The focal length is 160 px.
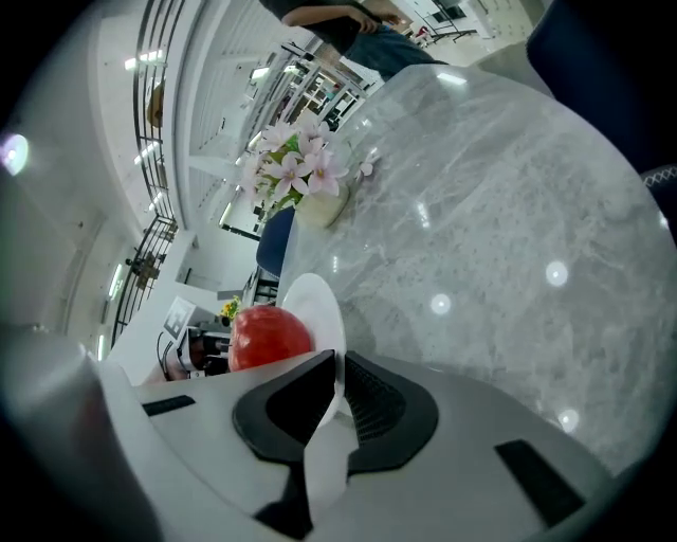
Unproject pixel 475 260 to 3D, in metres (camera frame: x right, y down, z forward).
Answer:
(0.106, -0.010, 0.103)

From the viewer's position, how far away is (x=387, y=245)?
184mm

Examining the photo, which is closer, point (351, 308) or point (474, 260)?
point (474, 260)

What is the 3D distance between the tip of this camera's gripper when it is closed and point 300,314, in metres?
0.06

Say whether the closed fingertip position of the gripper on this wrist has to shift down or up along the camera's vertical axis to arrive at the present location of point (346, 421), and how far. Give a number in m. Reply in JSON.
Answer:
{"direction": "down", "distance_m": 0.118}

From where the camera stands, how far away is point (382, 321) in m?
0.16

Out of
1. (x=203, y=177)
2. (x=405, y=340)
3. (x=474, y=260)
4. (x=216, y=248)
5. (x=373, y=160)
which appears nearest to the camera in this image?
(x=474, y=260)

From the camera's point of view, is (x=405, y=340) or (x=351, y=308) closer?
(x=405, y=340)

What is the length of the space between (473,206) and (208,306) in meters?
2.99

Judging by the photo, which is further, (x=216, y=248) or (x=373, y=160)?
(x=216, y=248)

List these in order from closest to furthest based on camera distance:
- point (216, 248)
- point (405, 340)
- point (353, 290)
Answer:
point (405, 340) < point (353, 290) < point (216, 248)

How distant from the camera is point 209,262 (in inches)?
155.08

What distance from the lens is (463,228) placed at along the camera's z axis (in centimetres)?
11.6

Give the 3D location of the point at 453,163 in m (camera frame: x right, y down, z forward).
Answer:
(0.122, -0.119, 0.132)

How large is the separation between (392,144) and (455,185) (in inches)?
6.59

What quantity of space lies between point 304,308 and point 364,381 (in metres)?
0.10

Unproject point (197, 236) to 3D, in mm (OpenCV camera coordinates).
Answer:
(-4171, -1084, 3693)

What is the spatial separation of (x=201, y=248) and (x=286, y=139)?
5377 millimetres

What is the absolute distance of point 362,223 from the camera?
235mm

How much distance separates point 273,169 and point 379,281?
0.22 m

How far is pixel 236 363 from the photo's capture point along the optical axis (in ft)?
0.36

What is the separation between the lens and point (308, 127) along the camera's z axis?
0.20 meters

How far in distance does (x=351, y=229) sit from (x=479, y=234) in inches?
7.21

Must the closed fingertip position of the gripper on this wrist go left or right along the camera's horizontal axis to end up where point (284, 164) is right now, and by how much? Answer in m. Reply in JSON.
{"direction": "left", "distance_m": 0.076}

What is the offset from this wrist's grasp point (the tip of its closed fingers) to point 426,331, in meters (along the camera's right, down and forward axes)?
(0.080, -0.004, 0.015)

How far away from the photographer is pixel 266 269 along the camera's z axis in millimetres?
606

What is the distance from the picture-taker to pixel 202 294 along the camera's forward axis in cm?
212.2
